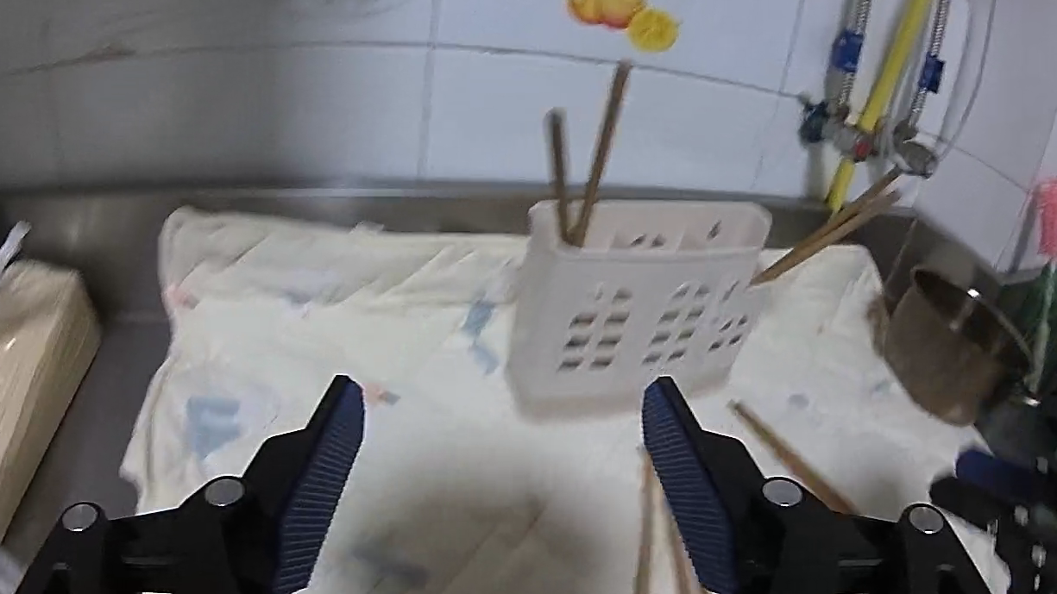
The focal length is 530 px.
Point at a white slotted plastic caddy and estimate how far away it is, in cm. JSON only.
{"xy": [658, 294], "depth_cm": 32.4}
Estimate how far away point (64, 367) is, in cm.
29.3
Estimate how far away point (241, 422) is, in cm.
31.0
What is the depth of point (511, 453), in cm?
33.7
